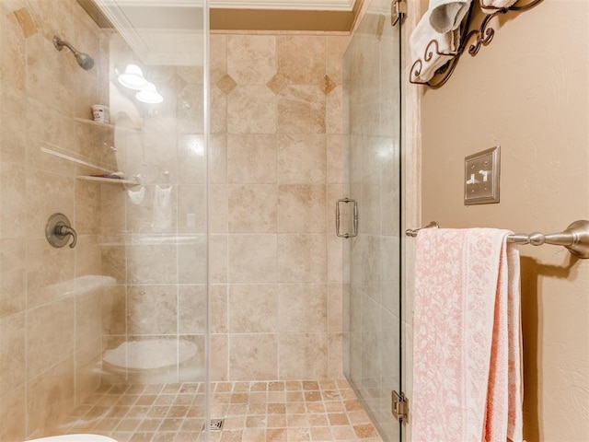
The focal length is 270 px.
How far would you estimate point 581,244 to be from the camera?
1.44ft

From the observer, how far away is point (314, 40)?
1.81 meters

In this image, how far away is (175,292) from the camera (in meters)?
1.18

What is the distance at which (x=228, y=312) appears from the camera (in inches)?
70.4

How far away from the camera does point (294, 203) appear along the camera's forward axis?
5.94 ft

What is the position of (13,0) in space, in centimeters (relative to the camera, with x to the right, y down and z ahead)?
(-100, -79, 98)

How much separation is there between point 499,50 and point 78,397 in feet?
6.08

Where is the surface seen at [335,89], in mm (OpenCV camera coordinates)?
(272, -871, 1826)

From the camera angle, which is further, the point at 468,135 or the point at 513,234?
the point at 468,135

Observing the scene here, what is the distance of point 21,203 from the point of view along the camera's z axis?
1022 millimetres

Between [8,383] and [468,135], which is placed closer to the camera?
[468,135]

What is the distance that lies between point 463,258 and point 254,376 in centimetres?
162

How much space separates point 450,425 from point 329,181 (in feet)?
4.60

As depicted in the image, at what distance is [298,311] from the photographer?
181cm

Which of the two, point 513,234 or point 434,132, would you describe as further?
point 434,132

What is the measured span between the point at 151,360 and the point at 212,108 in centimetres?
147

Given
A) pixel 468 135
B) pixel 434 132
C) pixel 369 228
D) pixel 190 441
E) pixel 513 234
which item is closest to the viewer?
pixel 513 234

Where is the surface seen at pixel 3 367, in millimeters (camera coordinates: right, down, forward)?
(-1032, 520, 974)

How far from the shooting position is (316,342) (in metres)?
1.81

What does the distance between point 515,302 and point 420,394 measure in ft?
1.28

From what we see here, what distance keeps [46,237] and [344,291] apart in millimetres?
1555

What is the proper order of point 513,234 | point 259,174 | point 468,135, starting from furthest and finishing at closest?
point 259,174, point 468,135, point 513,234

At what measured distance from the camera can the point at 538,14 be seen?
0.53m
